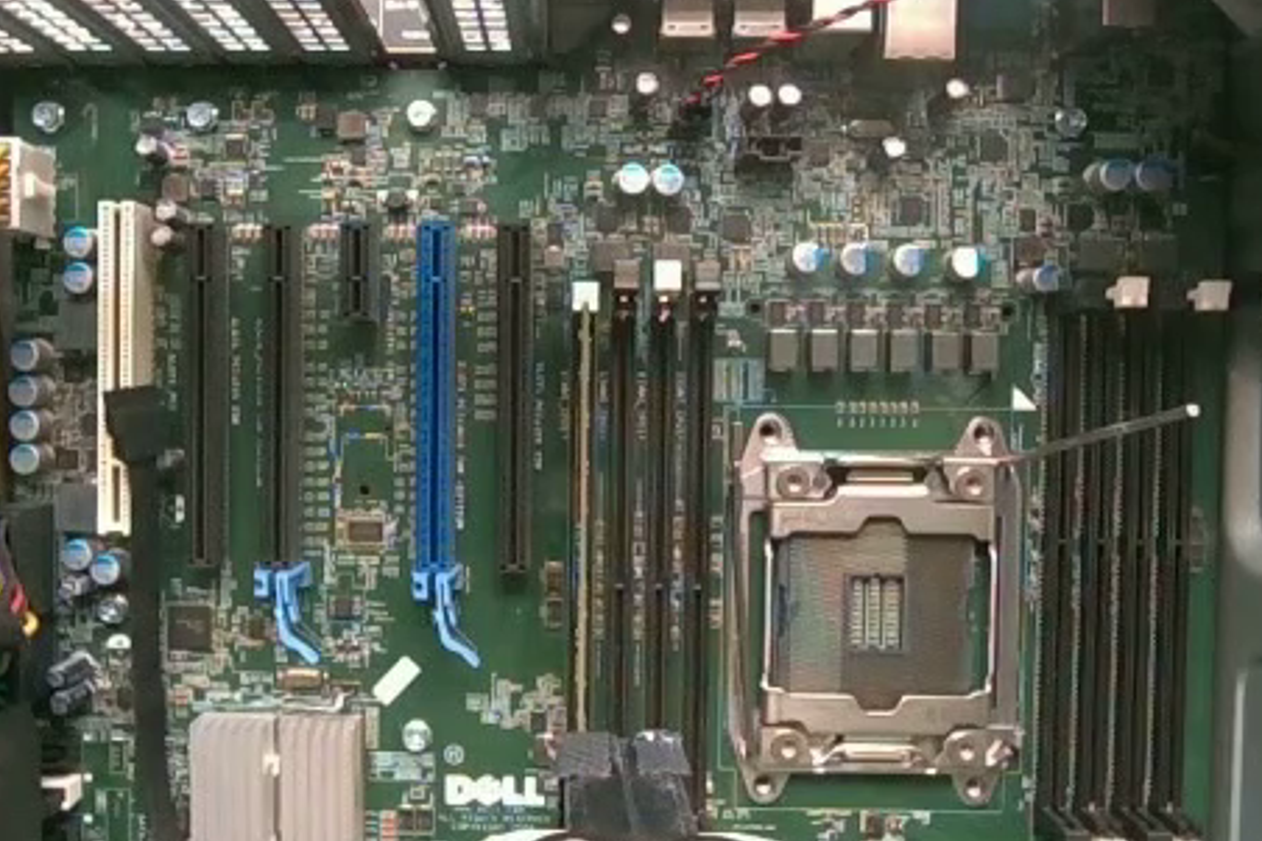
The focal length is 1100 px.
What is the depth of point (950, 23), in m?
0.261
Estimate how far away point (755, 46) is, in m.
0.283
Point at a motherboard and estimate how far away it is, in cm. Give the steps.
Location: (610, 398)
Endpoints: (23, 478), (1216, 469)
Apparent size = sqrt((1216 - 23)^2 + (478 - 469)^2) = 1193 px
Actual size: about 32.0 cm
Depth = focal length * actual size / apparent size = 1100 * 32.0 / 1193 = 29.5 cm
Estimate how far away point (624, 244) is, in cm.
28.6
